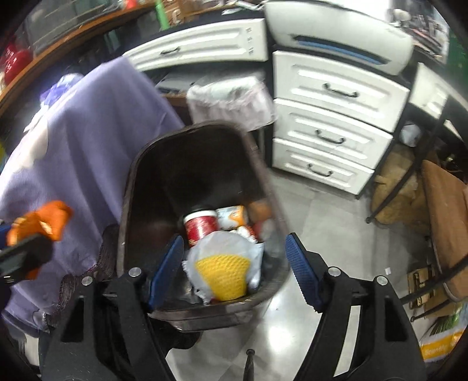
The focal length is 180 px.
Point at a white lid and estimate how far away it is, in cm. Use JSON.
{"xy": [201, 214], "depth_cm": 40.1}
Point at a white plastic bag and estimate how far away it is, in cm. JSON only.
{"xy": [225, 243], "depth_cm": 32.7}
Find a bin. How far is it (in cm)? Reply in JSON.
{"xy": [140, 188], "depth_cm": 28.0}
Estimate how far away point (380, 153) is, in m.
0.472
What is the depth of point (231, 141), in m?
0.315
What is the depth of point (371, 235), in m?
0.626
